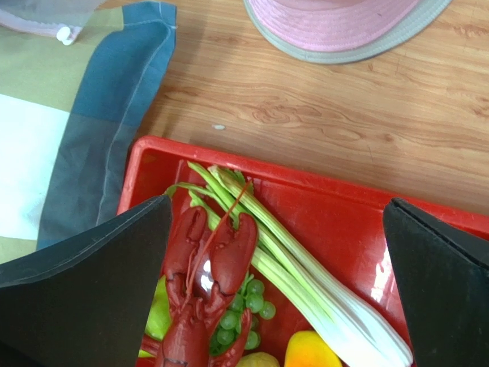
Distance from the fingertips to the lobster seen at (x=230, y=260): 24.6 cm.
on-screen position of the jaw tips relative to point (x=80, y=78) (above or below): Below.
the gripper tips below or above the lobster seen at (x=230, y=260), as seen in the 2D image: Above.
